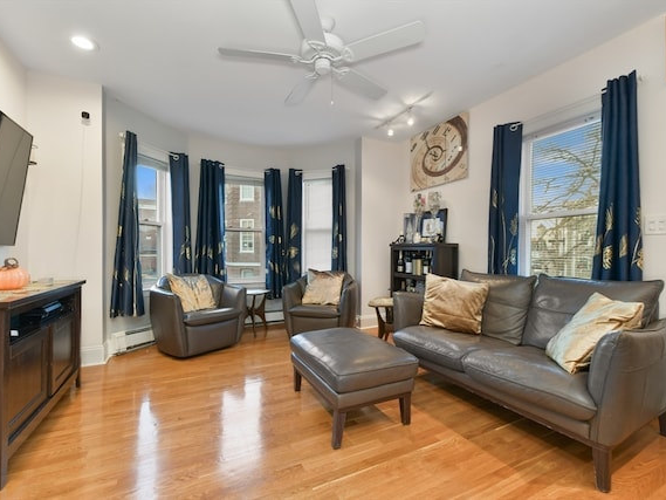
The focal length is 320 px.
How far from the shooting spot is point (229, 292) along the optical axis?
12.5ft

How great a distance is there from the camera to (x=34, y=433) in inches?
75.7

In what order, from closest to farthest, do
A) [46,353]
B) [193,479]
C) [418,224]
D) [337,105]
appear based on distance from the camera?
[193,479], [46,353], [337,105], [418,224]

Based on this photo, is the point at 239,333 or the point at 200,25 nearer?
the point at 200,25

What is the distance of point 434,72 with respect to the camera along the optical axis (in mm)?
2729

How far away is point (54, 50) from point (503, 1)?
10.7 feet

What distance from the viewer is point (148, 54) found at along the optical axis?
2535 mm

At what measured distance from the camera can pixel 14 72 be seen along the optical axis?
8.52 feet

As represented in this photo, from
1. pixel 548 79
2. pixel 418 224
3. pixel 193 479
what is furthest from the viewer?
pixel 418 224

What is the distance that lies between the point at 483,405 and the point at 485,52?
2.65 meters

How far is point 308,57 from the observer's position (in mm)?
2175

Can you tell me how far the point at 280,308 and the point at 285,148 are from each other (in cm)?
242

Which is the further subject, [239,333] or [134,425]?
[239,333]

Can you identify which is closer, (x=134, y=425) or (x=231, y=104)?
(x=134, y=425)

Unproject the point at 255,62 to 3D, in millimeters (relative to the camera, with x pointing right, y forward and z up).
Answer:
(-619, 2589, 1509)

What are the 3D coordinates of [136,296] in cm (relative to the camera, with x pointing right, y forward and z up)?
(-210, 347, -50)

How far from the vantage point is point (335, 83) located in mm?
2885

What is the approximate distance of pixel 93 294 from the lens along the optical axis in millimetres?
3071

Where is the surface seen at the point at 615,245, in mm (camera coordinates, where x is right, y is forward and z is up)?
(2005, 2218, 33)

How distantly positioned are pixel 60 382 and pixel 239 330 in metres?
1.65

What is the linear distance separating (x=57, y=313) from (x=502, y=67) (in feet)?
12.5

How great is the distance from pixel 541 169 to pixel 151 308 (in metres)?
4.13

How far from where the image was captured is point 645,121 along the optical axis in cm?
214
